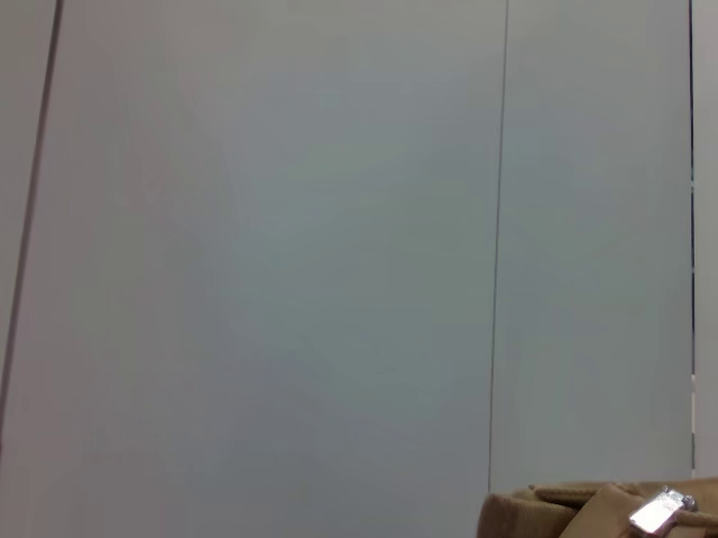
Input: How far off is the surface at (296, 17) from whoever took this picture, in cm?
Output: Estimated at 48.0 cm.
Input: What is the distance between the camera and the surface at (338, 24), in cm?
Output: Roughly 50.7 cm.
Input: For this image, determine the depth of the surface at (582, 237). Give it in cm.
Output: It's 73.3 cm away.
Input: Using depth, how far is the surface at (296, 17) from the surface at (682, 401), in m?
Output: Around 0.694 m, point to point.
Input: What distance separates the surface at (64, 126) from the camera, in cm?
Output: Somewhere near 36.9 cm.
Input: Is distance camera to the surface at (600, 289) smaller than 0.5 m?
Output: No
